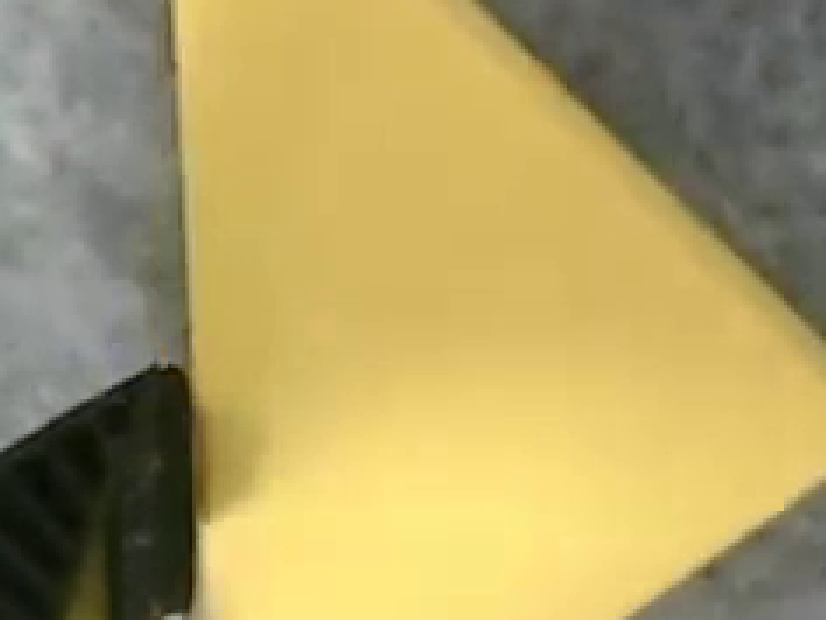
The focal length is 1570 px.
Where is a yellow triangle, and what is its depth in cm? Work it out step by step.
Position in the image: (502, 394)
Edge pixels: (191, 307), (761, 280)
Size in pixels = √((761 - 191)² + (307 - 280)²) = 571 px
True size ≈ 4.0 cm
Depth = focal length × true size / size in pixels = 1570 × 4.0 / 571 = 11.0 cm
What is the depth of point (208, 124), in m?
0.106
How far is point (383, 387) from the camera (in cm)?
11.3
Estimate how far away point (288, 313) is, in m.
0.111
